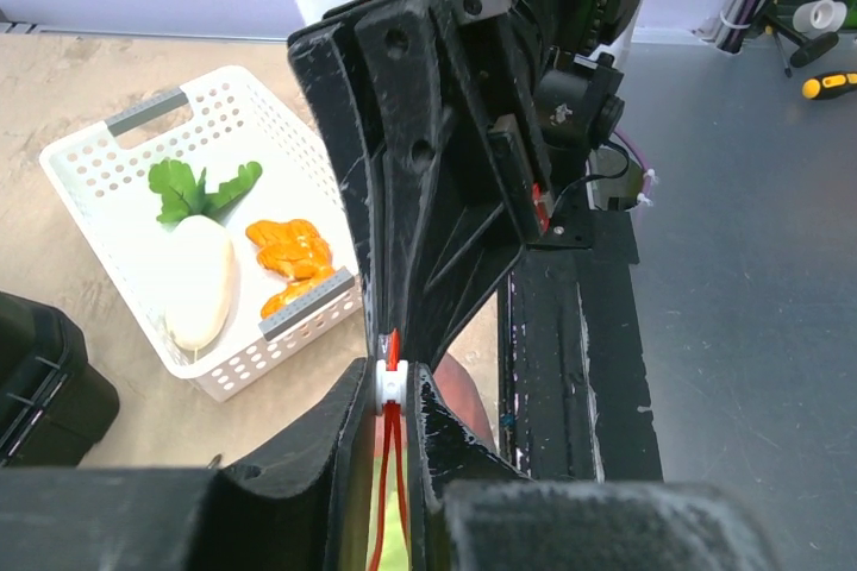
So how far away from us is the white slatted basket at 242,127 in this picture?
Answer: 22.5 in
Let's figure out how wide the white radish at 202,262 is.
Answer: 1.9 in
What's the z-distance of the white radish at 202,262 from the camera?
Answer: 17.2 in
